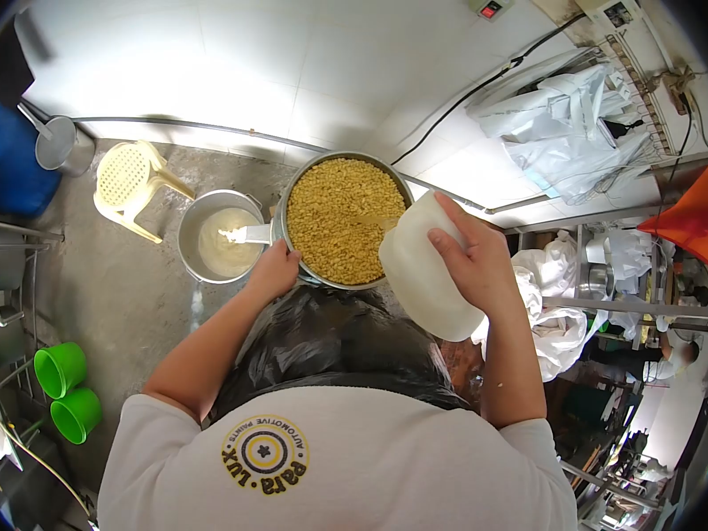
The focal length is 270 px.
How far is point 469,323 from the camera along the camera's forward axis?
40.9 cm

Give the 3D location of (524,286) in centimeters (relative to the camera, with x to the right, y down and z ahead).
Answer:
(85.3, 9.9, 116.4)

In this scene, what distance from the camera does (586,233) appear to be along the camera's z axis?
102.3cm

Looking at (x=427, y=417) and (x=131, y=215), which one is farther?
(x=131, y=215)

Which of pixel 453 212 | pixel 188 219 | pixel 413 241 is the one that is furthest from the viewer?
pixel 188 219

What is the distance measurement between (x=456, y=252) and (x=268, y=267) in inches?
12.00

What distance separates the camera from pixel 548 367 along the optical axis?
119.7cm

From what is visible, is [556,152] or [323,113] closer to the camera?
[556,152]

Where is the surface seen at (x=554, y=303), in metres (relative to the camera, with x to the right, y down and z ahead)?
(1.222, 0.223, 1.311)

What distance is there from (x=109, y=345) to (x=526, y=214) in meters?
2.577

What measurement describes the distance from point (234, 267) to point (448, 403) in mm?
1209

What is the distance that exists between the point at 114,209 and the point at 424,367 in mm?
1153

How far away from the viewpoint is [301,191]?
0.539 meters

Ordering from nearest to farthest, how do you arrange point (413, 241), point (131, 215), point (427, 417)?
1. point (427, 417)
2. point (413, 241)
3. point (131, 215)

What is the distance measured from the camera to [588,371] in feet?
6.803

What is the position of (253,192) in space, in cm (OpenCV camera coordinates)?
(-54.4, -40.5, 138.5)

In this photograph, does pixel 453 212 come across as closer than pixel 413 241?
Yes

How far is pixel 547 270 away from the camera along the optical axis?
4.008 ft

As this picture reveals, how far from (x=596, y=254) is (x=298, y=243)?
153.0 centimetres

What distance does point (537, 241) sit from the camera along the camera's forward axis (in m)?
1.442

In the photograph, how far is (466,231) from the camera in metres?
0.291

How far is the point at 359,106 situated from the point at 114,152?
3.180ft

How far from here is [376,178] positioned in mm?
591
